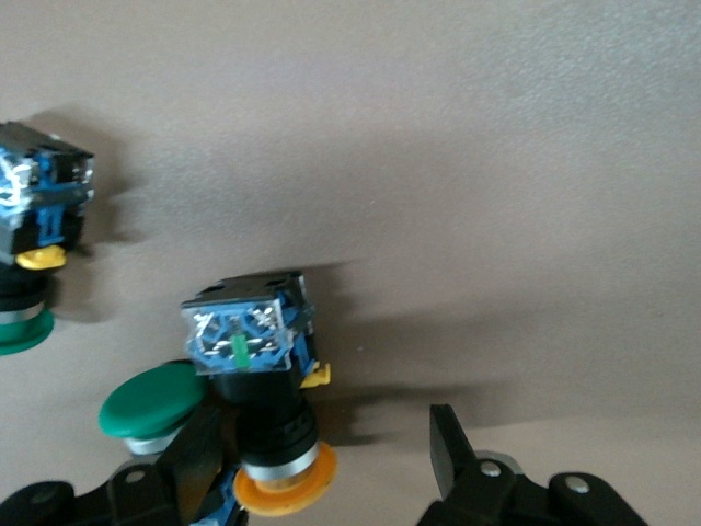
Is a right pan the correct fix for the green-capped button at (148, 406) being off-centre?
No
From the camera's view, which way should the green-capped button at (148, 406) be slid if it is meant to get closer to the yellow-capped button at (257, 382) sideways: right or left?
Right
